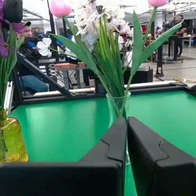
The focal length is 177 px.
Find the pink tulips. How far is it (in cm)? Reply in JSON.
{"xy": [61, 8], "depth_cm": 25.5}
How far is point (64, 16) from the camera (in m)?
0.266
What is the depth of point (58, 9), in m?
0.257
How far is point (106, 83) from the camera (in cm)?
30.8
